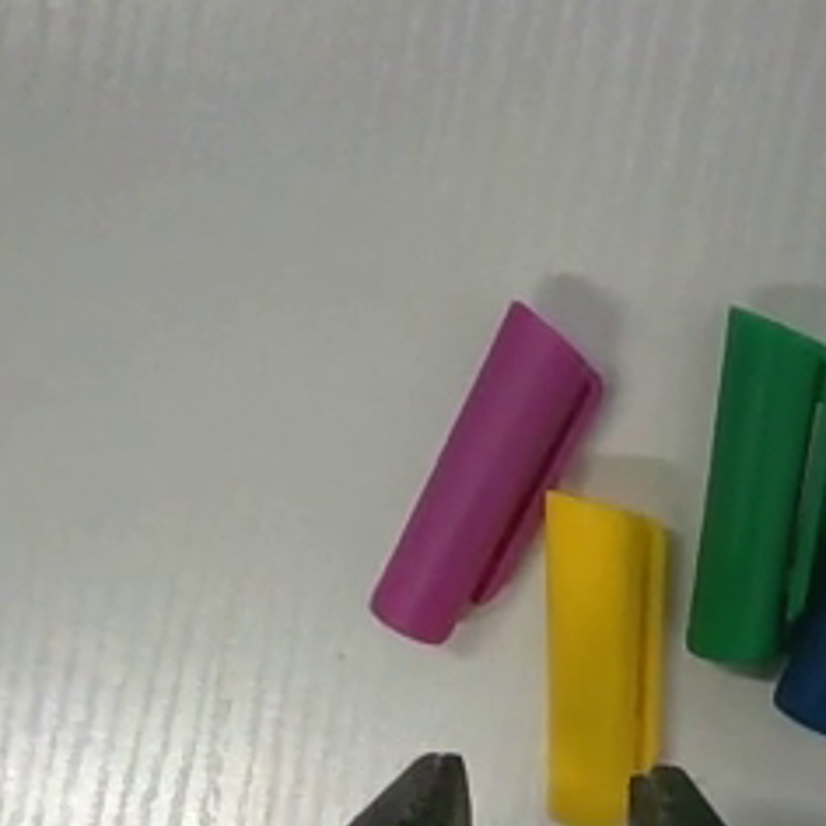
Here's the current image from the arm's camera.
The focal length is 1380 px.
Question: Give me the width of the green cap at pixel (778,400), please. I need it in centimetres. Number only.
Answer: 1.4

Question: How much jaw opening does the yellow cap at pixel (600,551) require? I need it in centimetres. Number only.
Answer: 1.4

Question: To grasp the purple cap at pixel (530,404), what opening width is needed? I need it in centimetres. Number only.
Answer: 1.4

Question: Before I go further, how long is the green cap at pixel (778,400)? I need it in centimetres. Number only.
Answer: 4.0

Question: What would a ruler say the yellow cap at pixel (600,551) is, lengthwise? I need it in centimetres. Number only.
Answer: 4.0

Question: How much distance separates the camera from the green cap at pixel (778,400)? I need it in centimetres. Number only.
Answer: 16.0

